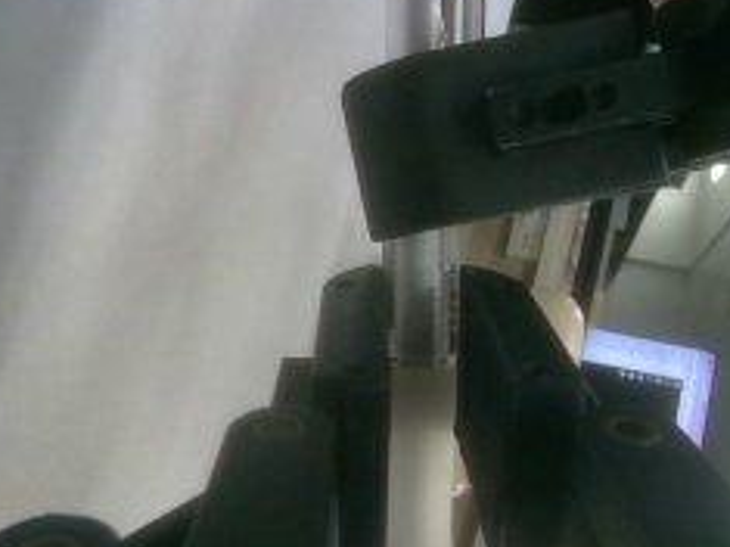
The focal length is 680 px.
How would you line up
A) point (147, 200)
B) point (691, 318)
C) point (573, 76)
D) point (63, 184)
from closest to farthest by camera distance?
point (573, 76) → point (63, 184) → point (147, 200) → point (691, 318)

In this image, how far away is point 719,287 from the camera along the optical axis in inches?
119.40

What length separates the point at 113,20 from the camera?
12.3cm

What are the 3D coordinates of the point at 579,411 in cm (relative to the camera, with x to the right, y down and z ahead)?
(2.2, 1.4, 7.0)

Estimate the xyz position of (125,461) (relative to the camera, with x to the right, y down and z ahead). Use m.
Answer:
(-0.055, 0.043, 0.154)

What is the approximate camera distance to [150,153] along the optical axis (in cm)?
14.1

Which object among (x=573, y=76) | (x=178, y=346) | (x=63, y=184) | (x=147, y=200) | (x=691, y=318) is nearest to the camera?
(x=573, y=76)

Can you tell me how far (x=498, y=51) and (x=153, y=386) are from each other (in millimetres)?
120

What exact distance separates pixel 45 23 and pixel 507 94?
79 millimetres

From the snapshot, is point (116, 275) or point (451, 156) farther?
point (116, 275)

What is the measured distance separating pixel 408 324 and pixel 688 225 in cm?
332.3

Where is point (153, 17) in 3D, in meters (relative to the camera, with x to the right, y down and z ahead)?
(-0.042, -0.051, 0.133)

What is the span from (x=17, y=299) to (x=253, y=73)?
9.0 centimetres

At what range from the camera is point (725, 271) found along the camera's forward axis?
9.832 feet

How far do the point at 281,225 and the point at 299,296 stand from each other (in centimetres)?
3.6

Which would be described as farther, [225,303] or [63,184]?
[225,303]

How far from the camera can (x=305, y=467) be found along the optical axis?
62mm

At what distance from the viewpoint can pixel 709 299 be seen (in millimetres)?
3060

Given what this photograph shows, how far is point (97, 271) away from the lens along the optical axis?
0.435 feet

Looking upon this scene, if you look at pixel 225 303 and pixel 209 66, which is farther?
pixel 225 303

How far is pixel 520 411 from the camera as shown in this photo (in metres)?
0.070

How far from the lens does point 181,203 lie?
0.156 metres

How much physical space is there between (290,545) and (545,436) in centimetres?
3.1
